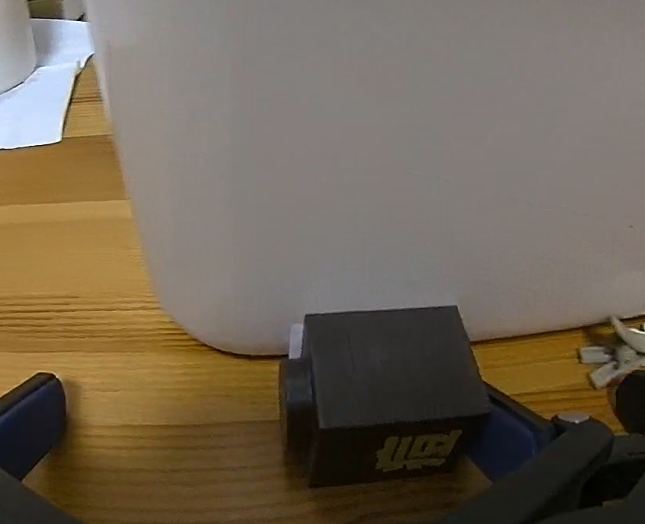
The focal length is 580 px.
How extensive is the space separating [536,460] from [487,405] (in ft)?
0.12

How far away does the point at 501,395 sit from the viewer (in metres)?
0.13

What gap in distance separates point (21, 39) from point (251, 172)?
236mm

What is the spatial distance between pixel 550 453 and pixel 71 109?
258 mm

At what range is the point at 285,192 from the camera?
0.11m

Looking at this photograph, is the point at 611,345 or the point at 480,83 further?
the point at 611,345

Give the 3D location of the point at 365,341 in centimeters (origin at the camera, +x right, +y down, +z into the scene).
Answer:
(1.0, 1.9, 13.6)

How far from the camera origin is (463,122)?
0.342 feet

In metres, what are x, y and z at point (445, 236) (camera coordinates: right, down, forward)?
(0.028, -0.006, 0.129)

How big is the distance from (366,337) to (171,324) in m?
0.07

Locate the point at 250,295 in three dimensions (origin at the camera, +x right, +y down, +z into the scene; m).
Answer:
(-0.017, 0.008, 0.137)

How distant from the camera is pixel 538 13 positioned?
0.288 feet

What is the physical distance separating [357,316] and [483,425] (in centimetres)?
4.1

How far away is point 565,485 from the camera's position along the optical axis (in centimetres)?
7.8

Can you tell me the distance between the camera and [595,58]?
0.10 meters

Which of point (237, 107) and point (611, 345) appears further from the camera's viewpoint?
point (611, 345)

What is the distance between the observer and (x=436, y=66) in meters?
0.09

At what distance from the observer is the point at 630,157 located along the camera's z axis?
0.12 meters

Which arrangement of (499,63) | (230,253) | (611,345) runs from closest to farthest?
(499,63), (230,253), (611,345)

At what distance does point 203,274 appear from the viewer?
134 millimetres

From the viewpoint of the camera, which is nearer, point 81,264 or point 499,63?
point 499,63

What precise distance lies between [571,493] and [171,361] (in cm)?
11.9

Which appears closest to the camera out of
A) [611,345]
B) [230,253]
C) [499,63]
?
[499,63]
